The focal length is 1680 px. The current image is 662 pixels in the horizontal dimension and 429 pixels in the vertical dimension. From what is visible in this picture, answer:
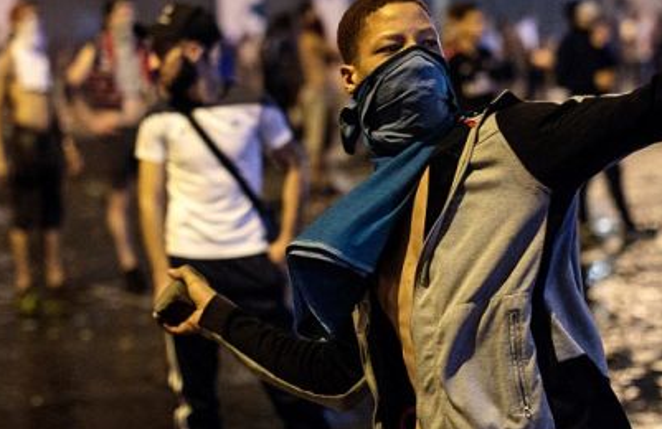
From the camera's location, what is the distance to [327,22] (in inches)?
1655

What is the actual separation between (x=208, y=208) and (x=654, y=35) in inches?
1333

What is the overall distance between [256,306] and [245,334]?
9.55ft

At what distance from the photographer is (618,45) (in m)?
41.1

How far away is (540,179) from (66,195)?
1820 cm

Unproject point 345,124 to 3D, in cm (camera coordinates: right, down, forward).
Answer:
(3, -19, 362)

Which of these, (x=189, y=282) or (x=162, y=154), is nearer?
(x=189, y=282)

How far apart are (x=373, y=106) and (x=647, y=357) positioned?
631 centimetres

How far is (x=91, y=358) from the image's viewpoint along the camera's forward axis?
34.2 feet

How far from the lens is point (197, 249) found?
6.90 meters

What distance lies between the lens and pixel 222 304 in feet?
13.3

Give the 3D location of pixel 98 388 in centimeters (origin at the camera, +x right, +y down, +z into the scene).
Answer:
(-131, 98, 956)

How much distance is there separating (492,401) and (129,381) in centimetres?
647

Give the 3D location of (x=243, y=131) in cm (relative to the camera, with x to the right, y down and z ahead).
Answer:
(-36, -35, 699)

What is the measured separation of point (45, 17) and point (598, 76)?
30722 mm

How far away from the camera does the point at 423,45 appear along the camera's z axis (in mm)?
3505

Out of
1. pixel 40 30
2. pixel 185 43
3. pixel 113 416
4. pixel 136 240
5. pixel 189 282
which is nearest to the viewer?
pixel 189 282

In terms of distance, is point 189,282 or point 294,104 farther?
point 294,104

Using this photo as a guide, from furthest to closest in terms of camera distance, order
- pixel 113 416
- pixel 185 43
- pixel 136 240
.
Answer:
1. pixel 136 240
2. pixel 113 416
3. pixel 185 43

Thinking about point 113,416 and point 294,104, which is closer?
point 113,416

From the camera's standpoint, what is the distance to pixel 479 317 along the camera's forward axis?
3.39 m

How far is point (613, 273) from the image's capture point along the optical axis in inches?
492

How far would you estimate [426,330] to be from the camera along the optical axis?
3435 millimetres
